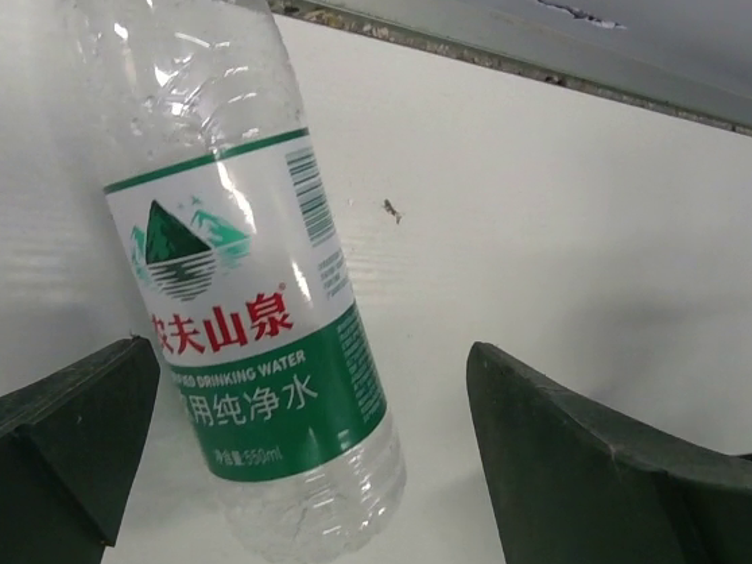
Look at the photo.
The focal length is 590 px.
> In a straight line, how far is the green-labelled bottle at (240,306) from the fingertips? Use centimeters. A rough figure will do. Answer in a sentence.
The green-labelled bottle at (240,306) sits 2 cm from the gripper's fingertips.
